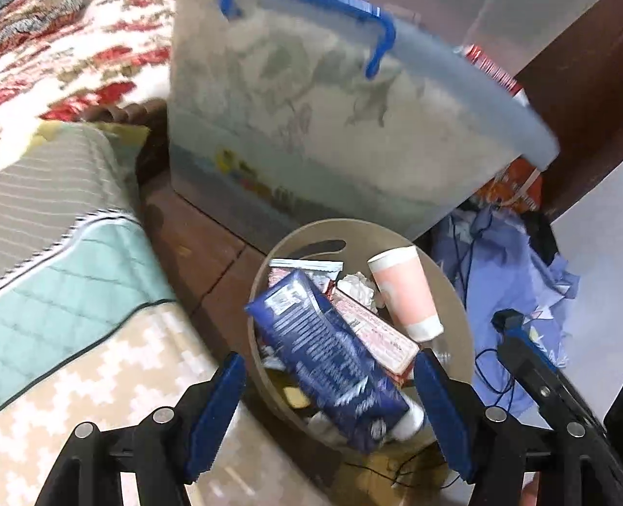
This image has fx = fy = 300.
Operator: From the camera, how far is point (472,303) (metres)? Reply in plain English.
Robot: It's about 0.505 meters away.
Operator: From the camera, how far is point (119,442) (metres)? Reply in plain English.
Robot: It's about 0.060 meters away.
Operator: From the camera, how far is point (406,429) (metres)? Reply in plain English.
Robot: It's about 0.155 meters away.
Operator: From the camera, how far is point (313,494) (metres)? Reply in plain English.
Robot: It's about 0.129 meters away.
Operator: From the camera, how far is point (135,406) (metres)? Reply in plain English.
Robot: It's about 0.131 meters away.
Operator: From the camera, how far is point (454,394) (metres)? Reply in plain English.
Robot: It's about 0.077 meters away.
